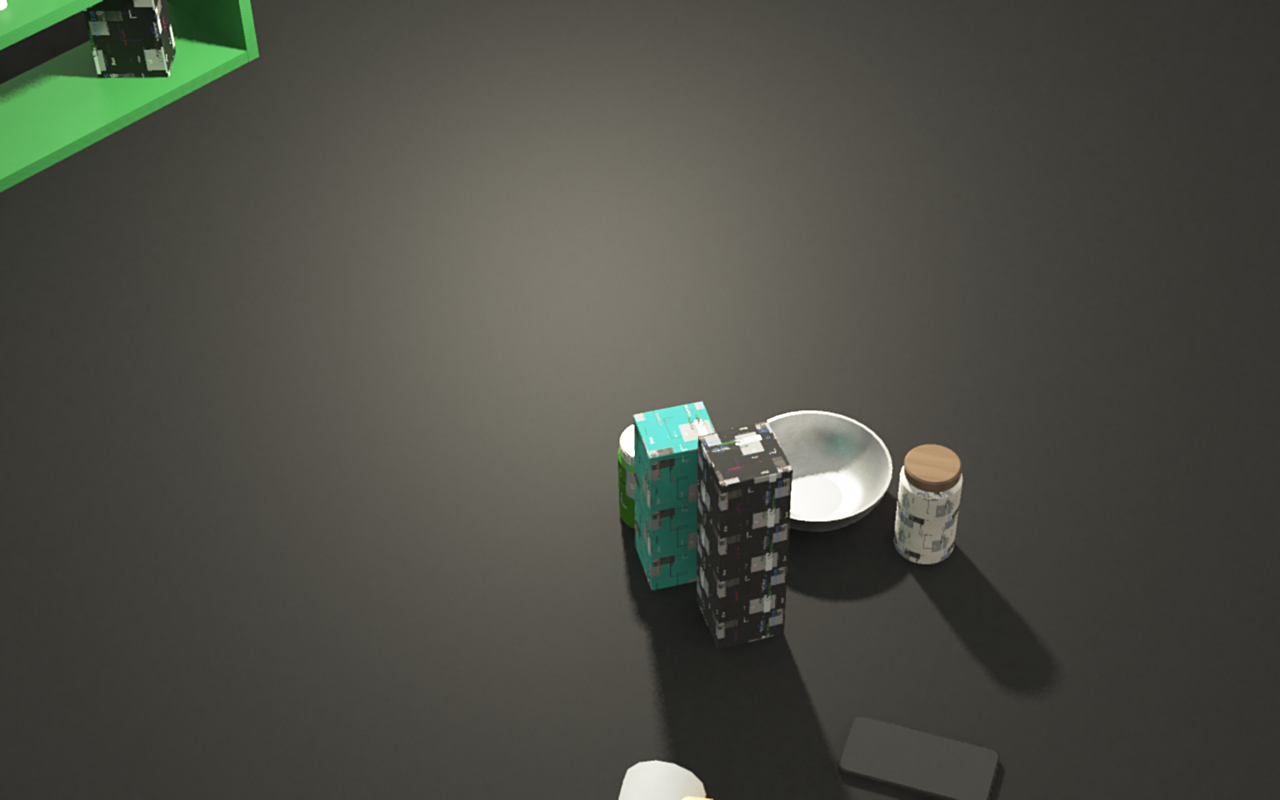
How far does the box located at 742,533 sit from the bowl located at 831,468?
=> 1.0 feet
how far pixel 735,558 from the jar located at 928,504
=> 0.7 feet
What is the distance between pixel 579,205 and pixel 277,540, measured point to point?
=> 2.1 feet
What's the camera's distance to the jar located at 928,504?
=> 6.9 feet
Tell me the distance from the viewpoint to the box located at 742,533.
=> 6.5 feet
What's the camera's distance to pixel 945,748?
=> 6.5 feet
I'd like the distance from the camera to pixel 579,205.
=> 8.5 feet
Next, the distance between pixel 1206,453 and pixel 822,491.
=> 1.4 feet
